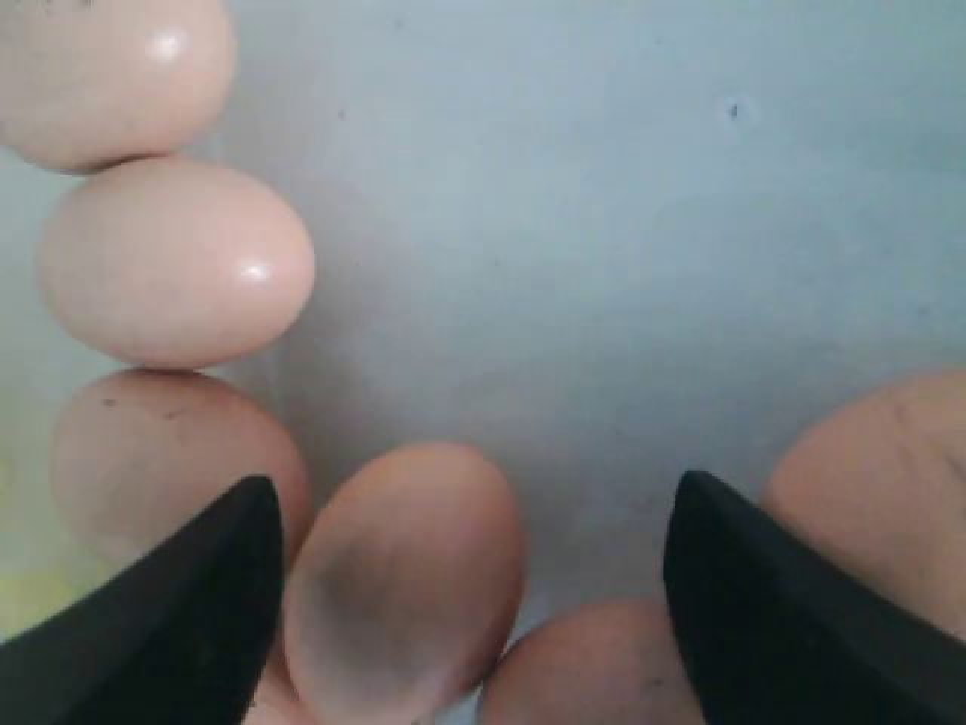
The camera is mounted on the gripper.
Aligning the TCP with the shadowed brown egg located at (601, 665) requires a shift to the right.
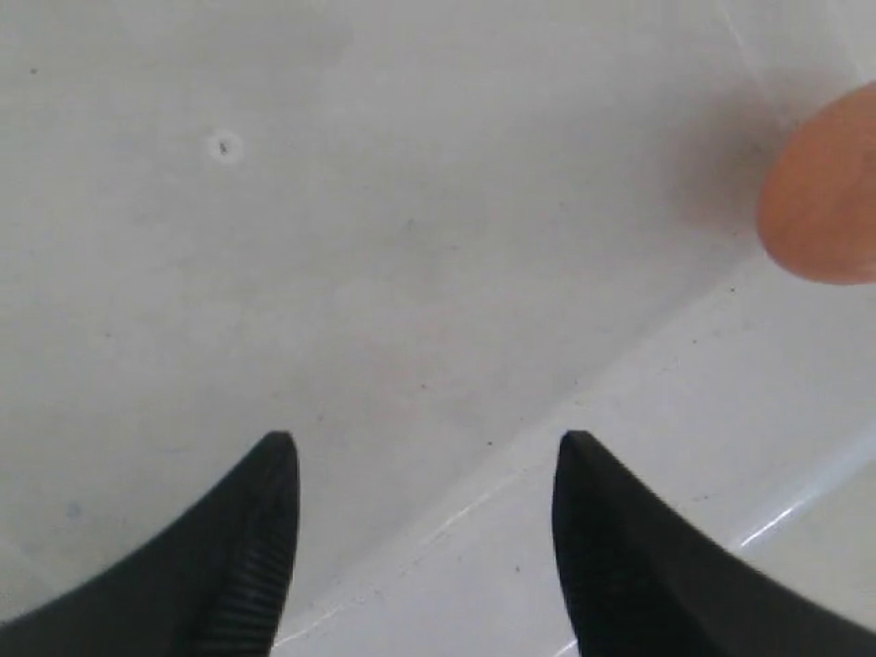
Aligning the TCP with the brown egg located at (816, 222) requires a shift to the right.
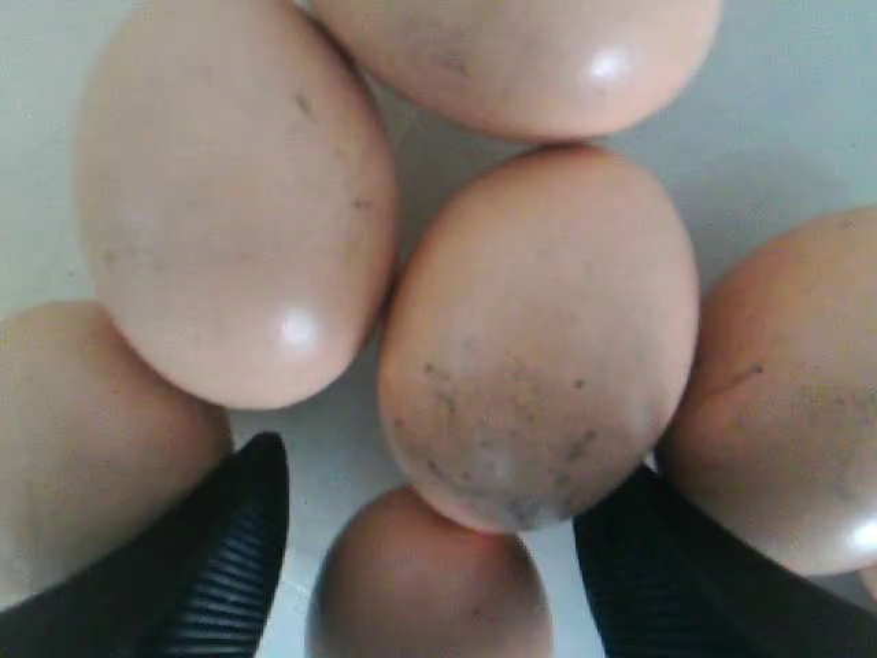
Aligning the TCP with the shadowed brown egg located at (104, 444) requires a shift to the left.
